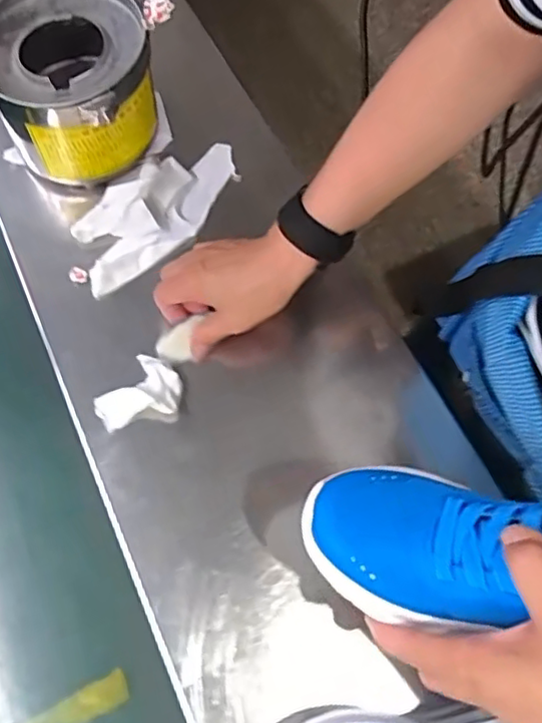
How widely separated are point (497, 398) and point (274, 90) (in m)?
1.12

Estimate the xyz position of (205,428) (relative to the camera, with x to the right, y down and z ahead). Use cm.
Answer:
(-5.3, 4.9, 48.1)

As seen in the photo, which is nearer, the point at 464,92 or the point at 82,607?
the point at 464,92

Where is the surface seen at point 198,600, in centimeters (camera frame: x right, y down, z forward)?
(-5.2, 16.0, 44.2)

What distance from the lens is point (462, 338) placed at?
57.2cm

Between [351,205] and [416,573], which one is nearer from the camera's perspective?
[416,573]

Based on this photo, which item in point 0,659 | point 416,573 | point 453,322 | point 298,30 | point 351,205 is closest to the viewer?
point 416,573

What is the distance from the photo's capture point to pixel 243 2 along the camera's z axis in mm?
1495

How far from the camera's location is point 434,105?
355 millimetres

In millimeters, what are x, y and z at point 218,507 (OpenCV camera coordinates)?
(-41, 104, 463)

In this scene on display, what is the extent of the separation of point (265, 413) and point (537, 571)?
0.809 feet

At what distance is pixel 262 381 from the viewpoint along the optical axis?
1.701 feet

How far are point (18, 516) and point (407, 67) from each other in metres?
0.42

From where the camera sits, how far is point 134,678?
0.45m

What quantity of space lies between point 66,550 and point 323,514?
22.0 cm

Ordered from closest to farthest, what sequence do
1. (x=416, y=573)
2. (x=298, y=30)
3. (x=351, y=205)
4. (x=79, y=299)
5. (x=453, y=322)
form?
(x=416, y=573)
(x=351, y=205)
(x=79, y=299)
(x=453, y=322)
(x=298, y=30)

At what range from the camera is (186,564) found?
1.467ft

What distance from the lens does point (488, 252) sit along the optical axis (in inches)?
20.02

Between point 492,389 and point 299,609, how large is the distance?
0.23 m

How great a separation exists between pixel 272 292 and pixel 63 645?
0.29 meters

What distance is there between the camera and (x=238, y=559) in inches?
17.94

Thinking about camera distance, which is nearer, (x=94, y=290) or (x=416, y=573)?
(x=416, y=573)

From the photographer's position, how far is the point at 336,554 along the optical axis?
34.7 cm
